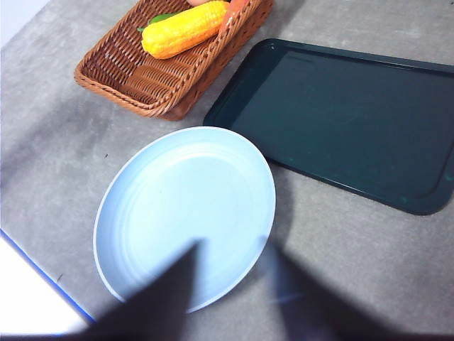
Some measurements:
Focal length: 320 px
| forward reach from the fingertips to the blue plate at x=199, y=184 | 0.22 meters |
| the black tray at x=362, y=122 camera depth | 0.33 meters |
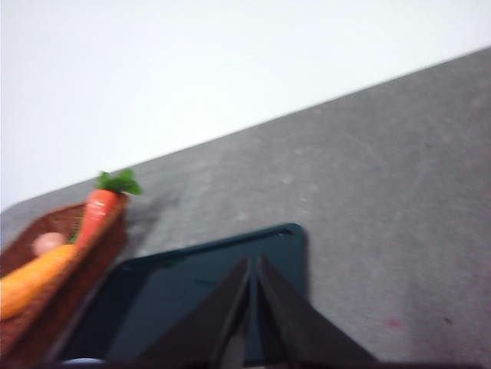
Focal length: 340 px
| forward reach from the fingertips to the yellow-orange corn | 0.26 meters |
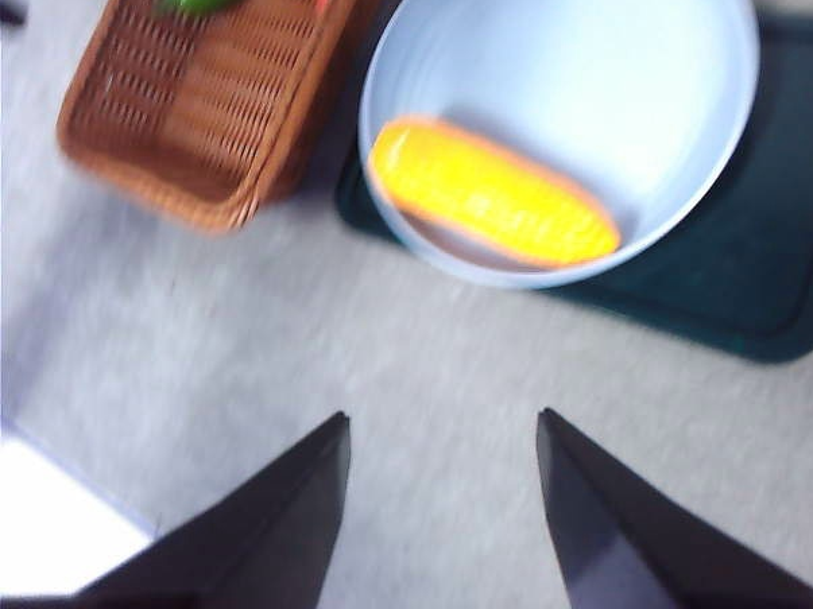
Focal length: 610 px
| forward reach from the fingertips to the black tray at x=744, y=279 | 0.15 meters |
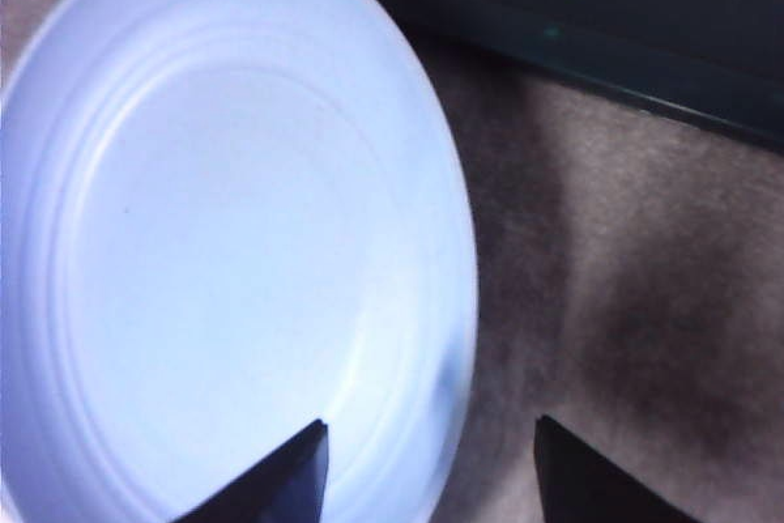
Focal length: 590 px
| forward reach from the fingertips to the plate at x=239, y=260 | 0.07 meters |
